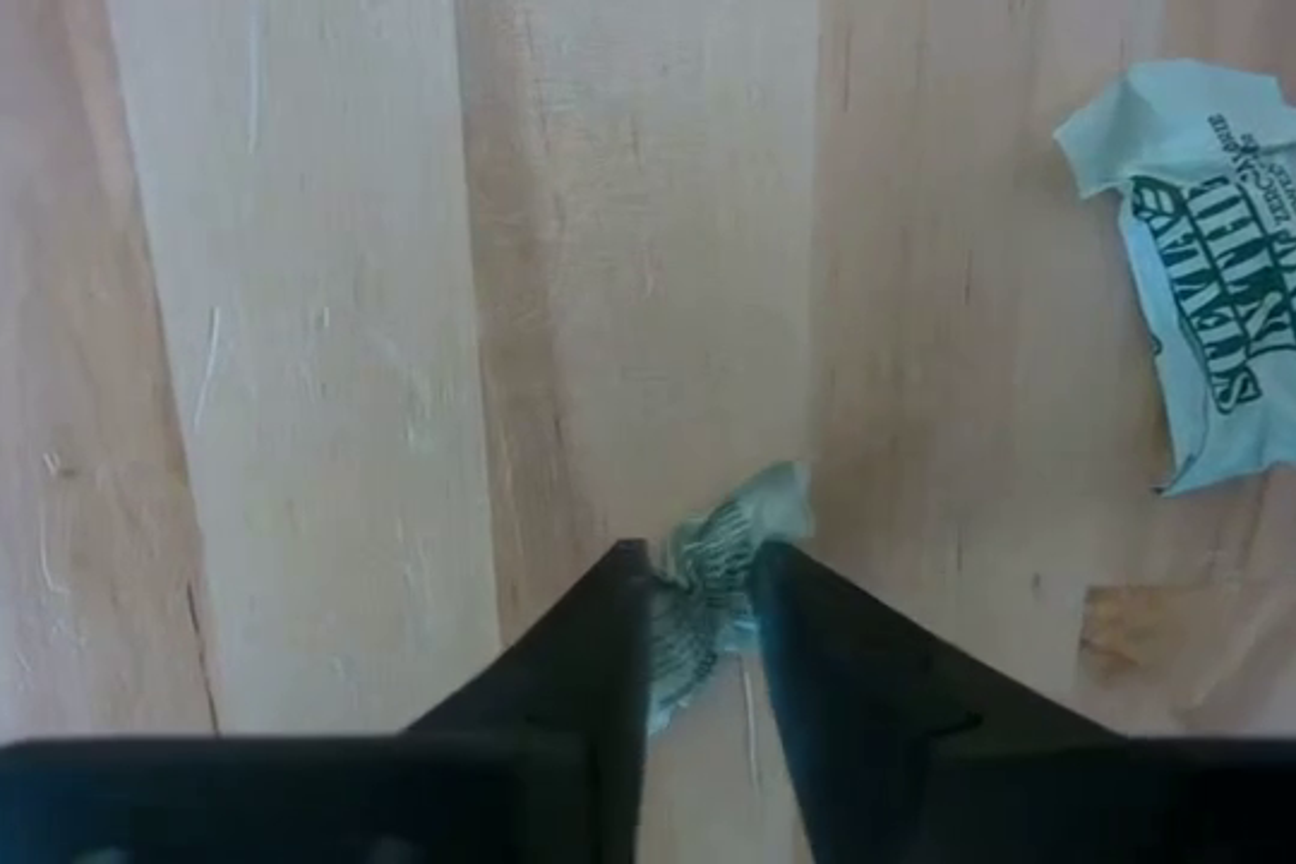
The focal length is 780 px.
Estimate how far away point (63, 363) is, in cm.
10.8
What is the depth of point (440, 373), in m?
0.110
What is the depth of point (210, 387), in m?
0.109
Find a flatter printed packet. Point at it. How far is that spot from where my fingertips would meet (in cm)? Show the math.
Where the fingertips would meet: at (707, 575), depth ≈ 11.0 cm
Flatter printed packet: at (1191, 140), depth ≈ 9.6 cm
Ahead = object depth − fingertip depth = 9.6 − 11.0 = -1.4 cm
Right of the fingertips ≈ 5.9 cm
Down from the fingertips ≈ -5.6 cm
Distance = √(ahead² + right² + down²) = √((-1.4)² + 5.9² + (-5.6)²) = 8.3 cm
